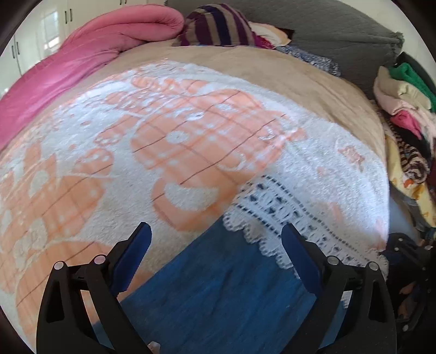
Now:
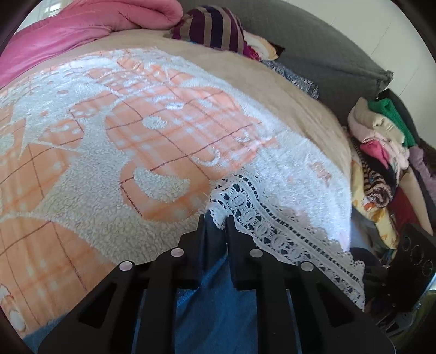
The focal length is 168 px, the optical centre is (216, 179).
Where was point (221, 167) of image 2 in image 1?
[248, 170]
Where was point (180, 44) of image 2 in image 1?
[190, 50]
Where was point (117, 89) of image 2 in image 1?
[136, 110]
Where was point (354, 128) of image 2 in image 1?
[381, 100]
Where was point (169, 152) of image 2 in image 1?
[195, 163]
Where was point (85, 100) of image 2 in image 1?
[108, 127]
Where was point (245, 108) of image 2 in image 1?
[265, 103]
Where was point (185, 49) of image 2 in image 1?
[196, 54]
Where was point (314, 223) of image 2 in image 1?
[347, 215]
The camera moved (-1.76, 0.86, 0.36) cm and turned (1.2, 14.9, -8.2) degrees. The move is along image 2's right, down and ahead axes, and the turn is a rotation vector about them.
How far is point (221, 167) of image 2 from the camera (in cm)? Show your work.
In image 1: (248, 170)
Lens distortion: small
With the camera's turn undone = (248, 170) rotated by (-1.2, -14.9, 8.2) degrees = (205, 175)
Disparity in x = 205 - 221 = -16 px
Pixels from centre = 205 - 216 = -11 px
Depth = (focal length * move right - pixels from centre * move ahead) / disparity = (168 * (-1.76) - (-11) * 0.36) / (-16) = (-295.68 - (-3.96)) / (-16) = -291.72 / (-16) = 18.2 cm
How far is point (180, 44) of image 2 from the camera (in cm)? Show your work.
In image 1: (190, 50)
Lens distortion: too large to triangulate
Estimated depth ≈ 49.0 cm
